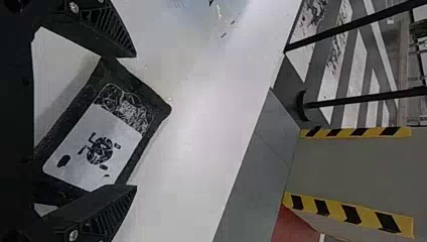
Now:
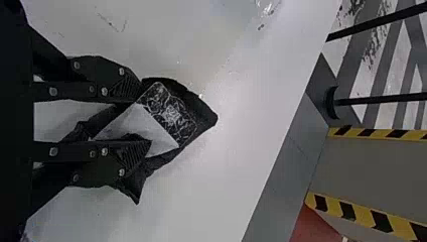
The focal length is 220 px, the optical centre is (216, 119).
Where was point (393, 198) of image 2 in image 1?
[360, 191]
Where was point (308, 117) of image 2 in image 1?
[280, 119]
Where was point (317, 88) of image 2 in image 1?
[287, 92]
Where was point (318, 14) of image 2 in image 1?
[274, 24]
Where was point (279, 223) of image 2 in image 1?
[259, 225]
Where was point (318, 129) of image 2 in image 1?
[289, 130]
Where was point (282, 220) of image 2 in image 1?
[261, 222]
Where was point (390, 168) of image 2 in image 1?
[356, 164]
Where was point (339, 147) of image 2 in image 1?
[311, 148]
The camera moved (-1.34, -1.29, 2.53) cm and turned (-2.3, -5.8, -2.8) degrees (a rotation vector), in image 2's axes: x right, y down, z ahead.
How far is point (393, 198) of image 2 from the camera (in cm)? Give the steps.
In image 1: (360, 191)
Lens distortion: small
Corrected for the turn = (360, 191) rotated by (2.3, 5.8, 2.8) degrees = (388, 194)
Parallax in x = 388 − 393 = -5 px, too small to triangulate
Estimated depth ≈ 135.5 cm
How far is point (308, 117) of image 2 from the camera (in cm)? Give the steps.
In image 1: (280, 119)
Lens distortion: small
Corrected for the turn = (280, 119) rotated by (2.3, 5.8, 2.8) degrees = (305, 114)
Parallax in x = 305 − 308 = -3 px, too small to triangulate
Estimated depth ≈ 169.4 cm
